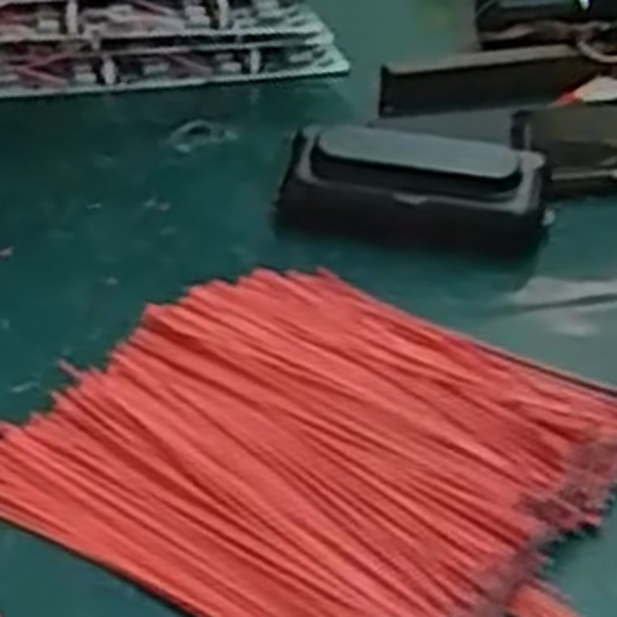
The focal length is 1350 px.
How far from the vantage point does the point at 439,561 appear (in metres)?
0.366

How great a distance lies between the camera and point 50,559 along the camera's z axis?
0.375 metres

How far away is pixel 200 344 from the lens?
44.1 centimetres

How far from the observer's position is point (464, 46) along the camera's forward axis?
681mm

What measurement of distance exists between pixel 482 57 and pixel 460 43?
0.074 ft

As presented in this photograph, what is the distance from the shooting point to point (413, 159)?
0.545 m

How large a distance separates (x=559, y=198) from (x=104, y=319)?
0.210 m

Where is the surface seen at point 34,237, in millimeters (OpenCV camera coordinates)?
(-112, -29, 547)

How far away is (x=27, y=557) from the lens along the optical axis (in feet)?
1.235

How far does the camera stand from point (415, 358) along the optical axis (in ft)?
1.409

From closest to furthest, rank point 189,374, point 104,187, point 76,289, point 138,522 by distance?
point 138,522 → point 189,374 → point 76,289 → point 104,187

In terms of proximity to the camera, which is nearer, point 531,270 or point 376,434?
point 376,434

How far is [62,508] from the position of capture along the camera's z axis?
0.390m

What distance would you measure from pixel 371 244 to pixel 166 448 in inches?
6.39

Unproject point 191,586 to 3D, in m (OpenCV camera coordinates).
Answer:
(-0.032, 0.075, 0.366)

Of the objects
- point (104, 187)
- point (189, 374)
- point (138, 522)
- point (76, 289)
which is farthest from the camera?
point (104, 187)

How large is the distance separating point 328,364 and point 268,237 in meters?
0.125

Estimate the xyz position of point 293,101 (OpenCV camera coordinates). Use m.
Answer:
(-0.008, -0.109, 0.707)

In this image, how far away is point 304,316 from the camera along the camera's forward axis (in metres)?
0.459

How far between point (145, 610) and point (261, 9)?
15.64 inches

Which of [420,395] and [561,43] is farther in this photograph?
[561,43]

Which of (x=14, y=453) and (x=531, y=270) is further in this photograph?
(x=531, y=270)
